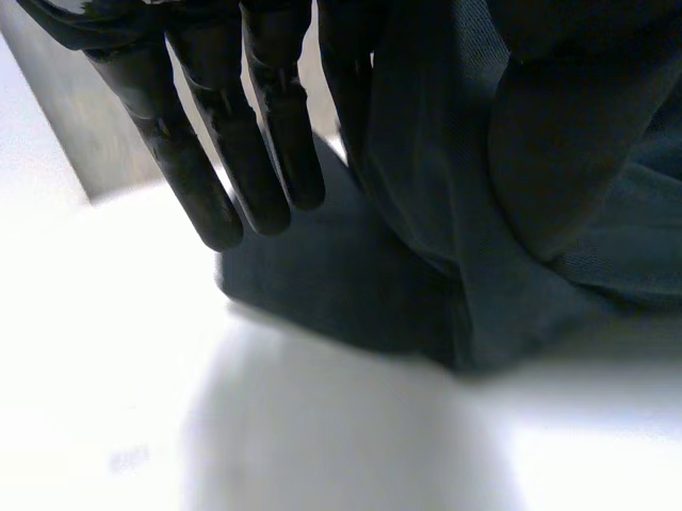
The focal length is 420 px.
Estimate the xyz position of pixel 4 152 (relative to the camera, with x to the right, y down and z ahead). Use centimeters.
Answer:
(-42.4, -13.4, 52.2)

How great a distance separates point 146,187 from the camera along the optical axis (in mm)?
639

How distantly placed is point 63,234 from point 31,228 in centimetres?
4.0

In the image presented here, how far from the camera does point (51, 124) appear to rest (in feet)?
2.017

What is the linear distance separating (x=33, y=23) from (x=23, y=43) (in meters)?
0.029

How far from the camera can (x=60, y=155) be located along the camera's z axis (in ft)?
2.034

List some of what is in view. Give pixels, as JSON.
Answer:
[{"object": "shorts", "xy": [449, 214]}]

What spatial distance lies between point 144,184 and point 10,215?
0.193 m

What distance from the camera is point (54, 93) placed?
599 mm

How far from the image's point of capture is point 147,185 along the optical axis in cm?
64.4

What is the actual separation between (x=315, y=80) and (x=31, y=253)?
459 millimetres

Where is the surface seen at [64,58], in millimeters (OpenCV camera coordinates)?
(-390, -283, 583)

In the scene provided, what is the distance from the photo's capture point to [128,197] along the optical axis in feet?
2.013

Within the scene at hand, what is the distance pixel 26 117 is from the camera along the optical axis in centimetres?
57.3

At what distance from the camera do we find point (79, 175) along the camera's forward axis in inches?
25.50
